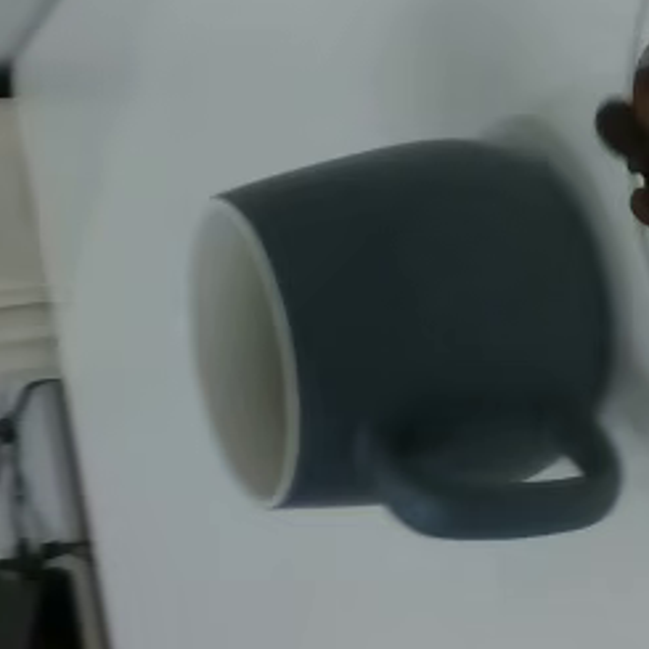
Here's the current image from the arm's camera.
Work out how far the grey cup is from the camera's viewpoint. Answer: about 37.3 centimetres
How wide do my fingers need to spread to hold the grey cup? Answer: about 11.1 centimetres
